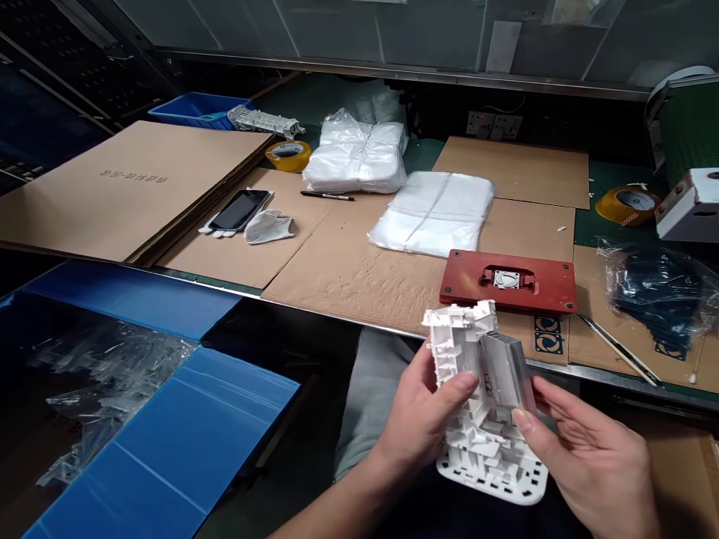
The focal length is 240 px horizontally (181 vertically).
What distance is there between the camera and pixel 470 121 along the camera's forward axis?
0.702 m

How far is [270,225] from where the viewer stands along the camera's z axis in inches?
23.06

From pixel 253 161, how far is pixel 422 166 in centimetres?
43.7

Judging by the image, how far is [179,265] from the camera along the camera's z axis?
24.31 inches

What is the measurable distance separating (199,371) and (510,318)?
0.544 m

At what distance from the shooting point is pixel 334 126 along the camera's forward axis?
2.222 ft

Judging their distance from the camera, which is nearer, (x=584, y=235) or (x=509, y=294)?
(x=509, y=294)

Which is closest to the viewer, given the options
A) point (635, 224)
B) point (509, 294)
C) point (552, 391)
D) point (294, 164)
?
point (552, 391)

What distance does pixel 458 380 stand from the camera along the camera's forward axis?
16.7 centimetres

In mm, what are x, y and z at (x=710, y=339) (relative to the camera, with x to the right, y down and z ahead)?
(553, 154, 238)

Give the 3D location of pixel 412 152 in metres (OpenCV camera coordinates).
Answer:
(0.147, -0.436, 0.659)

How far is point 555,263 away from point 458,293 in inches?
7.03

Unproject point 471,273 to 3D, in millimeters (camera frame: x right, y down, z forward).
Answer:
(179, 9, 357)

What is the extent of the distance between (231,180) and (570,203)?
2.649ft

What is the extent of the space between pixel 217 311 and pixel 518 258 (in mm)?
588

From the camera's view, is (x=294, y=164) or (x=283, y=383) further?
(x=294, y=164)

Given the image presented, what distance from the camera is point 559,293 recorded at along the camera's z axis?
0.297m

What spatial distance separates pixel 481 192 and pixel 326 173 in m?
0.362

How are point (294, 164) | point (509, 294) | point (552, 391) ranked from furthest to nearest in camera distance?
point (294, 164)
point (509, 294)
point (552, 391)

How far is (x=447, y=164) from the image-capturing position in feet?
1.950

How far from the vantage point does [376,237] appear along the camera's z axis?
1.673ft

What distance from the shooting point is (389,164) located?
55.6cm

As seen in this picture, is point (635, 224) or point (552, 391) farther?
point (635, 224)
